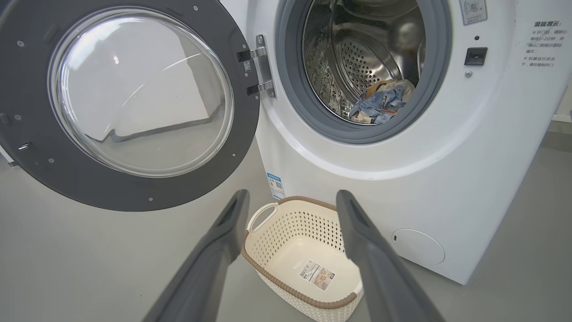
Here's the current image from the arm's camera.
The surface at [140, 26] lies at roughly 328 mm from the camera.
Measured from the camera, the surface at [406, 231] is 448 mm away.
From the surface at [395, 167] to the surface at [446, 74] it is 175 mm.
The estimated depth of the surface at [284, 279] from the camera is 517 mm.
